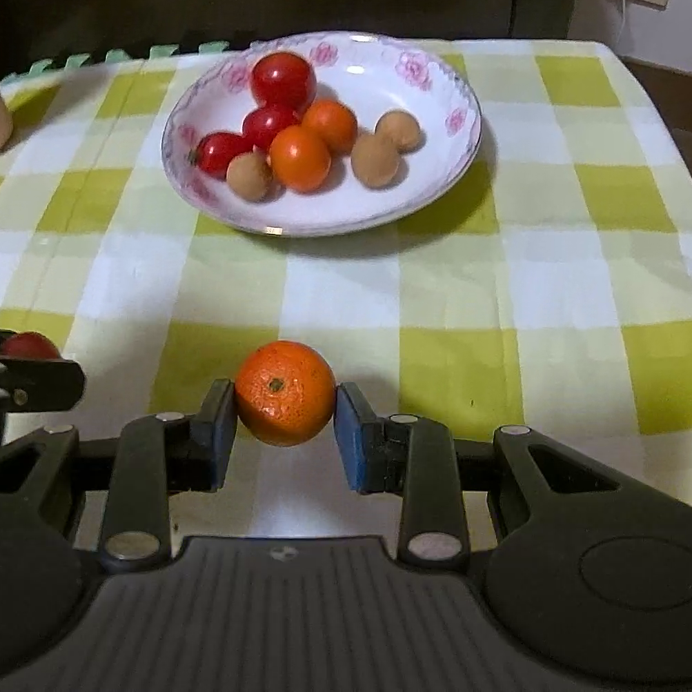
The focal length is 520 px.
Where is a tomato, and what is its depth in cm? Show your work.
Position in the image: (283, 76)
Opposite edges: (250, 74), (316, 85)
Apparent size = √((316 − 250)² + (85 − 74)²) = 67 px
Real size ≈ 4.1 cm
Distance = focal length × real size ÷ apparent size = 520 × 4.1 ÷ 67 = 31.8 cm
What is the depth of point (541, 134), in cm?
29.1
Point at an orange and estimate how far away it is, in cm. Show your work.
Position in the image: (283, 385)
Opposite edges: (285, 341), (285, 446)
Apparent size = 446 − 341 = 105 px
Real size ≈ 3.0 cm
Distance = focal length × real size ÷ apparent size = 520 × 3.0 ÷ 105 = 14.9 cm
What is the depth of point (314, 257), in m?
0.264
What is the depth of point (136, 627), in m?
0.042
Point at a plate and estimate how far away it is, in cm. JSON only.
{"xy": [372, 73], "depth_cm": 32.6}
